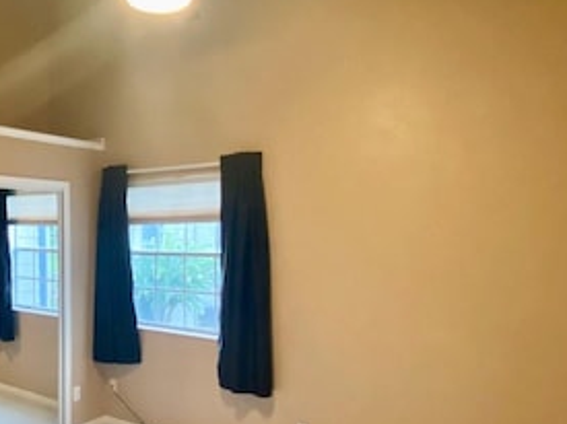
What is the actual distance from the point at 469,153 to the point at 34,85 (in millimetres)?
3365

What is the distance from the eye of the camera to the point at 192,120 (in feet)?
12.9

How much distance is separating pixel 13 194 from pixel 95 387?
1.67 metres

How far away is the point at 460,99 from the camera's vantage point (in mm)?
3255

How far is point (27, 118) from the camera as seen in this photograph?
4427 millimetres

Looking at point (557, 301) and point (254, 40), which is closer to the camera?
point (557, 301)

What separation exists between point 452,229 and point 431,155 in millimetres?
410

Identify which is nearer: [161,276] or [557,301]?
[557,301]

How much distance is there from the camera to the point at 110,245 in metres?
4.08

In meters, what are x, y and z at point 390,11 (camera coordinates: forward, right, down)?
(3.40, 0.54, -1.10)

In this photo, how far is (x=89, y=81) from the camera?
14.3 feet

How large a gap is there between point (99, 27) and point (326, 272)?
265 cm

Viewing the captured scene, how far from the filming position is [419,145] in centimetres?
334

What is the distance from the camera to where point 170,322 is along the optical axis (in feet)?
13.4

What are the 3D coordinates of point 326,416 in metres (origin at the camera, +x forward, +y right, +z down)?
(3.52, 0.22, 1.25)

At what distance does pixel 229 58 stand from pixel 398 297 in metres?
1.85

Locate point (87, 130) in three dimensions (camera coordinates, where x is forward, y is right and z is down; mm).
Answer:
(4381, -1611, -669)

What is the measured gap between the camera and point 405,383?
3344mm

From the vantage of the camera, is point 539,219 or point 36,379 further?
point 36,379

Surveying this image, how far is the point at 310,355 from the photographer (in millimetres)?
3563

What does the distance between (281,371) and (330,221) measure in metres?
1.01
